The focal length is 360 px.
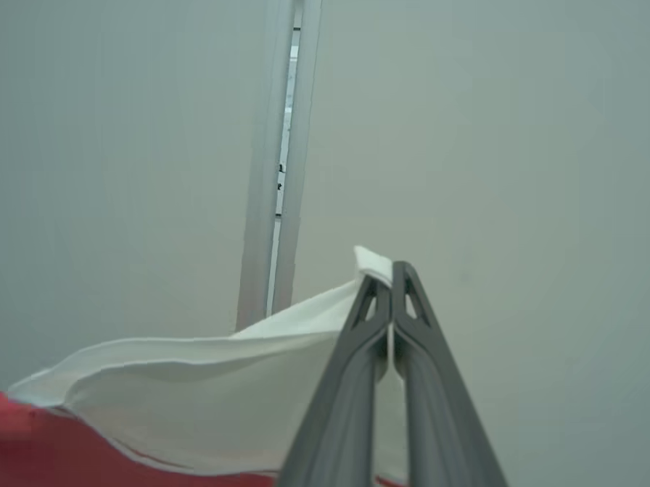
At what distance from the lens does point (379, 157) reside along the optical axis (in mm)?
493

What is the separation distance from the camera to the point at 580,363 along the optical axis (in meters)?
0.433

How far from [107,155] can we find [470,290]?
536 millimetres

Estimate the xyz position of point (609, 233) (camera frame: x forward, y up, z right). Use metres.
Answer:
(0.421, 0.013, 0.374)

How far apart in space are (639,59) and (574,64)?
8.4cm

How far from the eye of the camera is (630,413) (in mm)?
415

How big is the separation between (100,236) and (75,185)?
80 mm

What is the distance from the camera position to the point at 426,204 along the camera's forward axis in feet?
1.598

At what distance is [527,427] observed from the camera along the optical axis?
17.83 inches

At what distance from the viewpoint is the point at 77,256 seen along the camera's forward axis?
0.552m

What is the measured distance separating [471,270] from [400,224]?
0.383ft

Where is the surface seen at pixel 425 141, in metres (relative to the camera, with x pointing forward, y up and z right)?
(0.487, 0.143, 0.140)

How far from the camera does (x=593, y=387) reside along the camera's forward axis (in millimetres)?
428

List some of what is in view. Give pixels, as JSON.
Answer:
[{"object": "garment", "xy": [206, 392]}]

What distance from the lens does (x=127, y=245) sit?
0.540 meters
